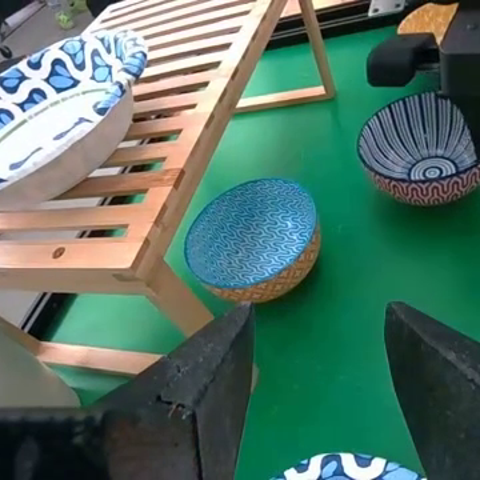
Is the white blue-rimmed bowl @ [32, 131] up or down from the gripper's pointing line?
Move the gripper up.

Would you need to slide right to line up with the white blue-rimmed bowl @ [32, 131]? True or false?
False.

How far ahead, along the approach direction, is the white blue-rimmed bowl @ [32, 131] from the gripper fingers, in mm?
246 mm along the approach axis.

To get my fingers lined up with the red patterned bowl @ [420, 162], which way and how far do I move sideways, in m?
Approximately 0.126 m right.

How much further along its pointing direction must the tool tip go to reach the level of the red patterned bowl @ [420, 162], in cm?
33.2 cm.

